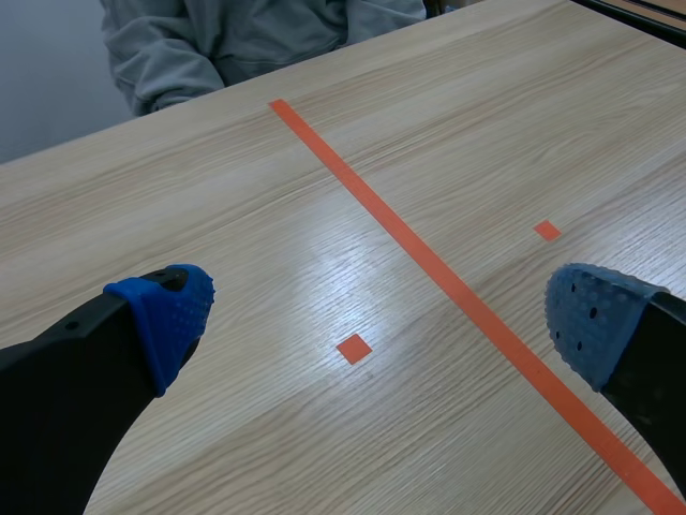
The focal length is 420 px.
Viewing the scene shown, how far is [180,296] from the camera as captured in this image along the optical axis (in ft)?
0.32

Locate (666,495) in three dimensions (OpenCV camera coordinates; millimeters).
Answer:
(203, 146, 266)

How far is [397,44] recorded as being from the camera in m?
0.60

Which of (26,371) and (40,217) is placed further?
(40,217)

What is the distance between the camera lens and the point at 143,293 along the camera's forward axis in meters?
0.09

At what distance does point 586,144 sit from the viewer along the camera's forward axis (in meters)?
0.47

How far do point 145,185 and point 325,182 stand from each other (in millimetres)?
189

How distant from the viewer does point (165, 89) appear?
2.162ft

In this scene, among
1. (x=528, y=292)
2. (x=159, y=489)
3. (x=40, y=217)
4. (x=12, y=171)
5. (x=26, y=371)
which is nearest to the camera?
(x=26, y=371)

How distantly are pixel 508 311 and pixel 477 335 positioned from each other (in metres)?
0.04

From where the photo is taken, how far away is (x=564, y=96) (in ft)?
1.72

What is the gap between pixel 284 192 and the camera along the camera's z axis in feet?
1.41

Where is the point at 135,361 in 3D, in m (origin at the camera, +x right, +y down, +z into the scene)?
(-0.044, 0.020, 0.087)

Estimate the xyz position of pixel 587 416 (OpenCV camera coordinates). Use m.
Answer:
(0.170, 0.107, 0.295)

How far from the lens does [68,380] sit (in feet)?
0.23

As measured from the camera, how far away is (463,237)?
391mm

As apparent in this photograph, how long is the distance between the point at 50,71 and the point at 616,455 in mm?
1232

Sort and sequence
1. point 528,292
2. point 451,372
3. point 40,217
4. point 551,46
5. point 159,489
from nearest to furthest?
point 159,489
point 451,372
point 528,292
point 40,217
point 551,46

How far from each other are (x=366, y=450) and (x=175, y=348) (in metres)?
0.22

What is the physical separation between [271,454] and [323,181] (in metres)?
0.27

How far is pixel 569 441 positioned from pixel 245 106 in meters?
0.48

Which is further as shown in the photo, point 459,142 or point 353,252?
point 459,142

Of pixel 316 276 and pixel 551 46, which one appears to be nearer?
pixel 316 276
